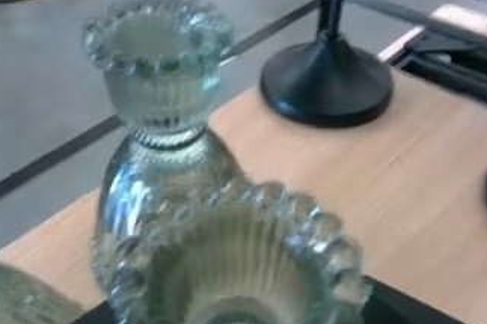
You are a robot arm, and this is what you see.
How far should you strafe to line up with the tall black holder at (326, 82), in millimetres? 45 mm to the right
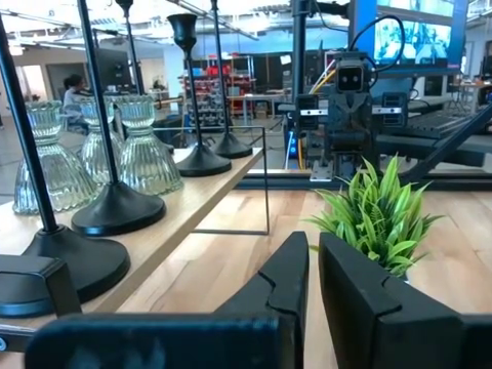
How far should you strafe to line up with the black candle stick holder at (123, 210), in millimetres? 123 mm to the left
